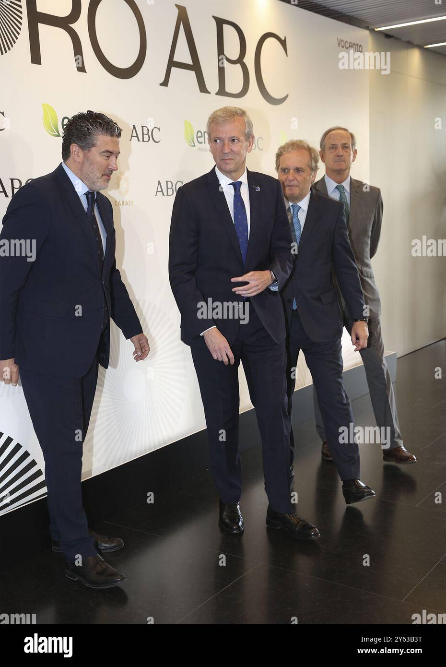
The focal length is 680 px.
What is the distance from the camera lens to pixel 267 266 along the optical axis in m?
3.09

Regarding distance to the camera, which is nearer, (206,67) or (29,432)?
(29,432)

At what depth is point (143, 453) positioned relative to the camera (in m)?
3.68

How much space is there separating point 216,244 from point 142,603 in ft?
4.86

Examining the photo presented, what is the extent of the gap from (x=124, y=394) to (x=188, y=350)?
0.57m

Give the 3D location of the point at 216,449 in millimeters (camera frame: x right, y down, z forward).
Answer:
(-32, 529, 3102)

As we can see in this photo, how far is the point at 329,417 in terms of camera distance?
3.34 metres

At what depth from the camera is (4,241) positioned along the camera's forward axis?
101 inches

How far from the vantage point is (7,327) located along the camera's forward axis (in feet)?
8.47

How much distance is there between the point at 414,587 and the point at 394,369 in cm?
340

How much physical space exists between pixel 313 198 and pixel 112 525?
187 cm

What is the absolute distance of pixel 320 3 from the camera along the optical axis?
16.5 ft

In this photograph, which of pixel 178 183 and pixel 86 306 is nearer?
pixel 86 306

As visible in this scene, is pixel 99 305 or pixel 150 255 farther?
pixel 150 255

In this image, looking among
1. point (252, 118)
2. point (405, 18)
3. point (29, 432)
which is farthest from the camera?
point (405, 18)

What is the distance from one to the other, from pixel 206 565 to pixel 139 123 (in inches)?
85.7

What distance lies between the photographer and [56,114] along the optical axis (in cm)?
306

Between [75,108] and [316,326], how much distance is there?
152cm

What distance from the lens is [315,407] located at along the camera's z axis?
4398 mm

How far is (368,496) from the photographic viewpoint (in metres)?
3.36

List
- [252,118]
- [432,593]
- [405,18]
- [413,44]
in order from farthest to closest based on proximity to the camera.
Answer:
[413,44], [405,18], [252,118], [432,593]

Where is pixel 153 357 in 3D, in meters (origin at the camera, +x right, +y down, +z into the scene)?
(-0.38, 0.13, 3.74)

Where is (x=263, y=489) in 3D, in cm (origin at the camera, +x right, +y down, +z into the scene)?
(22, 85, 370)
